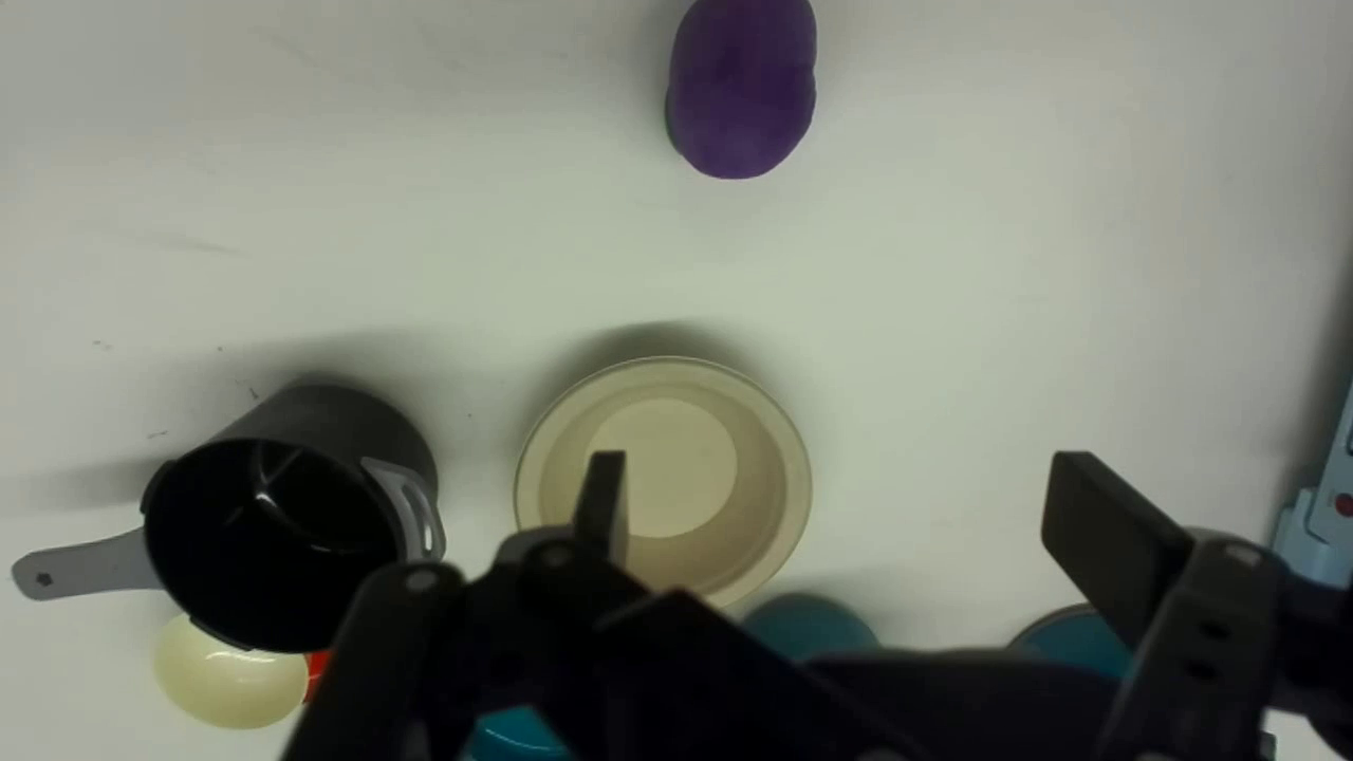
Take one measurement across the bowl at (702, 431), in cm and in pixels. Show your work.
Physical size ≈ 16.0 cm
Opposite edges: (546, 411), (802, 530)
Apparent size = √((802 - 546)² + (530 - 411)²) = 282 px
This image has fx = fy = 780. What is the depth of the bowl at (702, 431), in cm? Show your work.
Depth = focal length · physical size / apparent size = 780 · 16.0 / 282 = 44.3 cm
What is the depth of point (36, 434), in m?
0.406
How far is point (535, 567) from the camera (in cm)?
11.3
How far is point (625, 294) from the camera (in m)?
0.408
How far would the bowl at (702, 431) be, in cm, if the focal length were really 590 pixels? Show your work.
Depth = focal length · physical size / apparent size = 590 · 16.0 / 282 = 33.5 cm
